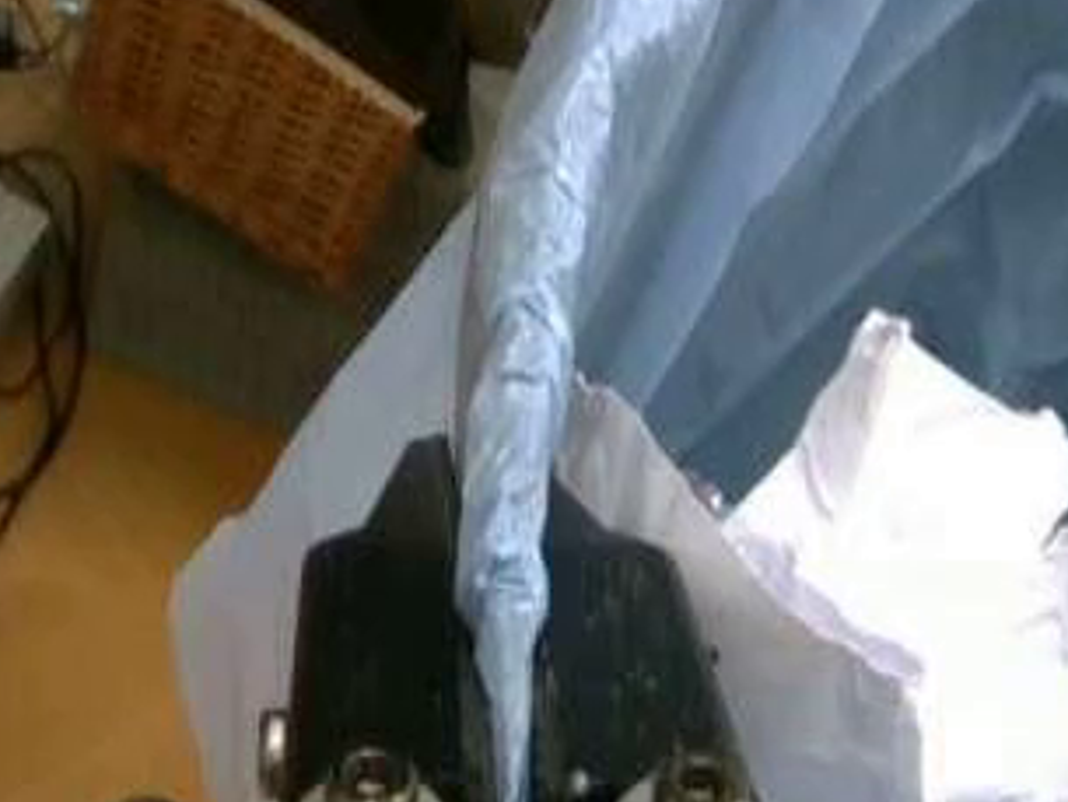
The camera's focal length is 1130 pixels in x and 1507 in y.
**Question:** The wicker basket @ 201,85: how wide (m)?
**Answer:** approx. 0.171 metres

